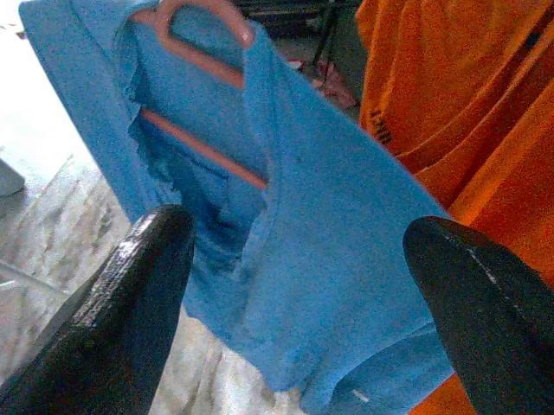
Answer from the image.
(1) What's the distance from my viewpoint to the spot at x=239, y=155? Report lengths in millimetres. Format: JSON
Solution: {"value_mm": 213}
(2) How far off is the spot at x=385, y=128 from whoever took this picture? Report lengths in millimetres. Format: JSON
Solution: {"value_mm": 404}
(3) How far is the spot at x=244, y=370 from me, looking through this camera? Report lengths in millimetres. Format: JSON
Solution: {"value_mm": 781}
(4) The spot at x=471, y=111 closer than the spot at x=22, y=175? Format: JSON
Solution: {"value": true}
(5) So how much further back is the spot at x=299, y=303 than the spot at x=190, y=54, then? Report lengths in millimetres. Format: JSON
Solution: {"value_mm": 136}
